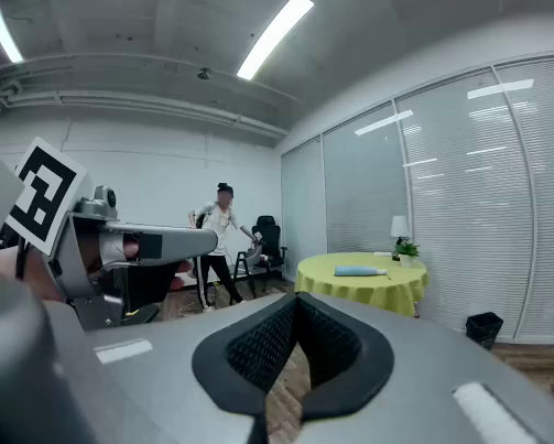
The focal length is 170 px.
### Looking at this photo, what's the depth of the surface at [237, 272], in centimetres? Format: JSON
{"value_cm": 210.7}

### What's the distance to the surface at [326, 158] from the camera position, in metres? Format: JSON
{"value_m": 2.133}

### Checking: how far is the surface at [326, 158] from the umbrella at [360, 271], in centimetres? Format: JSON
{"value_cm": 170.7}

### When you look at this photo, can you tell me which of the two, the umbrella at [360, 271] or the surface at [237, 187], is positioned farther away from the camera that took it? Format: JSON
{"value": "surface at [237, 187]"}

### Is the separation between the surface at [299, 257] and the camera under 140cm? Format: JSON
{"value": false}

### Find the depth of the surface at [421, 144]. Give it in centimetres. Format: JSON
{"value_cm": 110.6}

